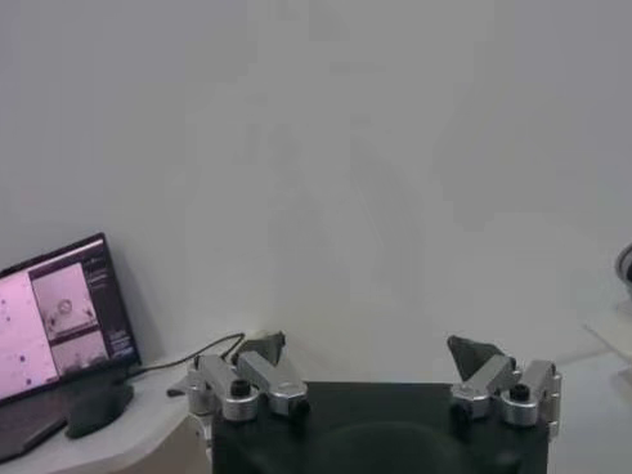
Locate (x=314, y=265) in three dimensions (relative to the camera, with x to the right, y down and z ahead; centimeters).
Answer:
(-0.1, 4.9, 72.5)

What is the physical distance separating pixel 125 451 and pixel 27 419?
35.5cm

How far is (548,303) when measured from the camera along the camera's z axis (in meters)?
0.634

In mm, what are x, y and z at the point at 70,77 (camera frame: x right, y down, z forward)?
(-448, -291, 811)

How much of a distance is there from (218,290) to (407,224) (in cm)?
35.6

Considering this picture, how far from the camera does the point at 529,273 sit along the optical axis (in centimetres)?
63.7

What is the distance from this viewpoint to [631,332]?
295mm

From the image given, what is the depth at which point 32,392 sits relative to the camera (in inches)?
33.11

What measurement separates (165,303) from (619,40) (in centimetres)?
85.6

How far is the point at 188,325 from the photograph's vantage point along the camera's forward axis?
0.798 m

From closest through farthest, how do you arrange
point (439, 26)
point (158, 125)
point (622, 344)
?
point (622, 344)
point (439, 26)
point (158, 125)

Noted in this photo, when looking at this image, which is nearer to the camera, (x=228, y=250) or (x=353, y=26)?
(x=353, y=26)

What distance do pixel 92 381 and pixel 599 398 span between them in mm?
805

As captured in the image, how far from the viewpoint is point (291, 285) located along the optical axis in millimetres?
739

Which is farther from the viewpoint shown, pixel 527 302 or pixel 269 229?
pixel 269 229

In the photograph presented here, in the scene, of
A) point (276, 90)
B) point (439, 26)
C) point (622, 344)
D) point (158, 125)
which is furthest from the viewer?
point (158, 125)

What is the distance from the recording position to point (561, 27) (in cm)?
59.3

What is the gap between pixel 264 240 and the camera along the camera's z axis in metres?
0.743

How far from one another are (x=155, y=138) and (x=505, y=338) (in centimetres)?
69.0

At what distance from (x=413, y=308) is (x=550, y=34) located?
0.467 meters

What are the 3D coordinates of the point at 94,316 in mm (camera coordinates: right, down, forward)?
(-405, 145, 811)

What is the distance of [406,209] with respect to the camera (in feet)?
2.219

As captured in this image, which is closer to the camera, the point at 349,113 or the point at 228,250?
the point at 349,113
